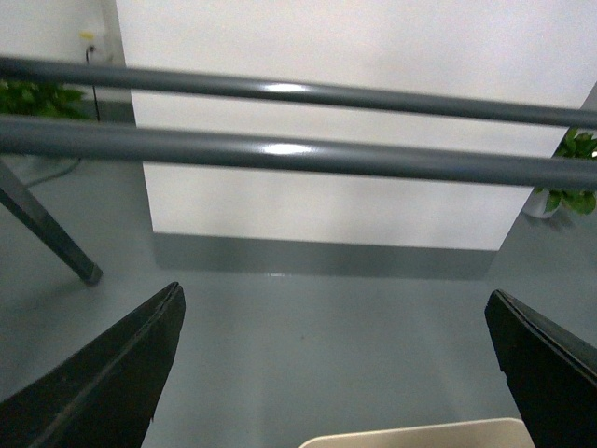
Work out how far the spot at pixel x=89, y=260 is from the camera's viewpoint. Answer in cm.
83.4 cm

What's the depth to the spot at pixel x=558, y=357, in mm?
74 mm

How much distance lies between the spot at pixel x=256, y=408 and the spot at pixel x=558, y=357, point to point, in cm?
72.0 cm

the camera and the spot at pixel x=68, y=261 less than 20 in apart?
no

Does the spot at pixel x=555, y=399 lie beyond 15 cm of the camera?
no

